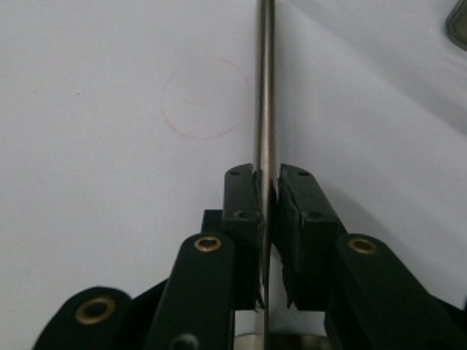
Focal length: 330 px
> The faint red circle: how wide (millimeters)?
38
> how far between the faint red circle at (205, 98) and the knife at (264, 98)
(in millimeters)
48
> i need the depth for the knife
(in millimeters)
99
